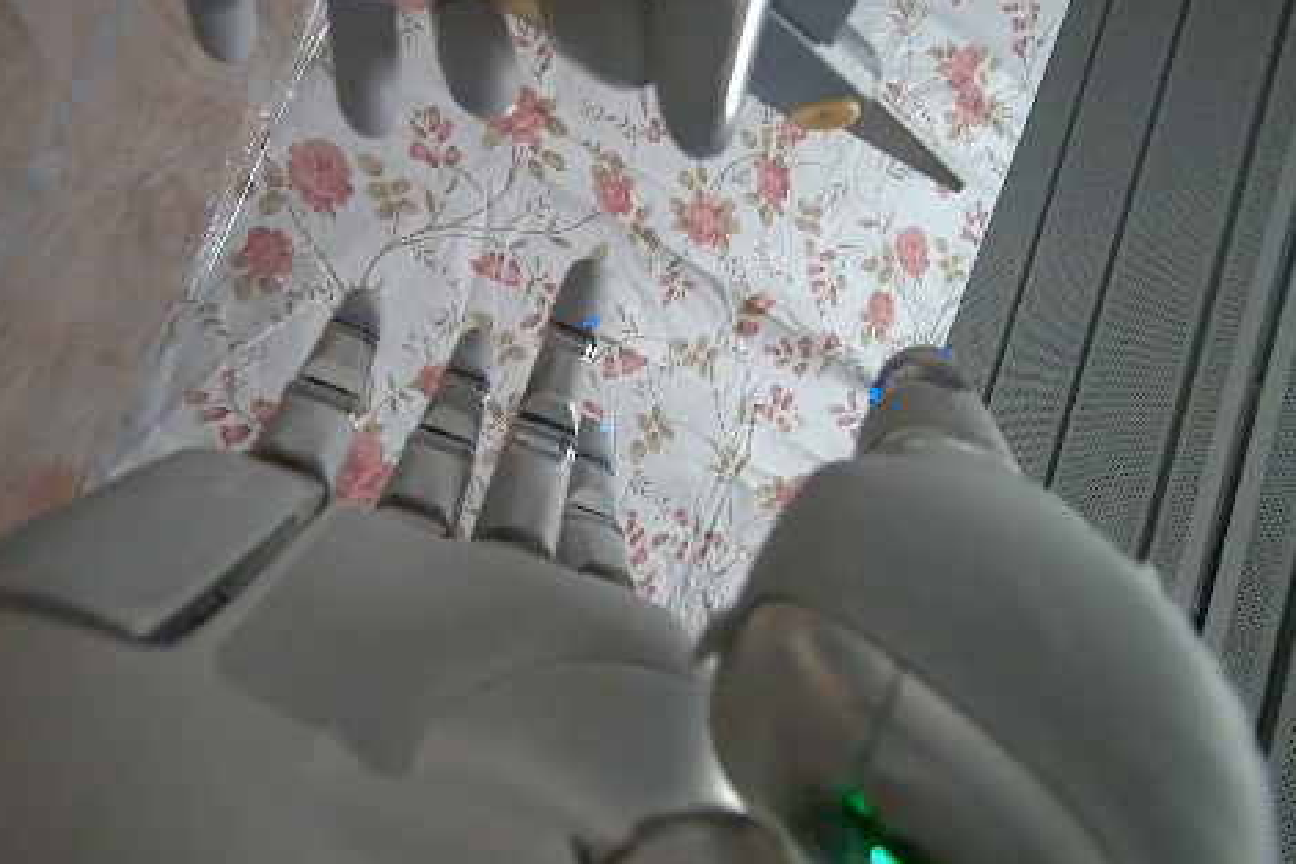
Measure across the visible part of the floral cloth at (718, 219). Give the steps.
Physical span ~ 84.0 cm
Opposite edges: (311, 70), (954, 306)
Span in pixels = sqrt((954 - 311)**2 + (306 - 70)**2) = 685 px
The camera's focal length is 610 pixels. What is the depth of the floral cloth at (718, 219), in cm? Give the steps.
Depth = focal length * physical span / span in pixels = 610 * 84.0 / 685 = 74.8 cm
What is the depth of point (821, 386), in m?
0.801
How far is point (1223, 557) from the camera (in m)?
1.037
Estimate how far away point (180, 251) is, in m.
0.509
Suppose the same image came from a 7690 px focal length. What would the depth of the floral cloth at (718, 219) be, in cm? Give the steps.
Depth = focal length * physical span / span in pixels = 7690 * 84.0 / 685 = 943.0 cm
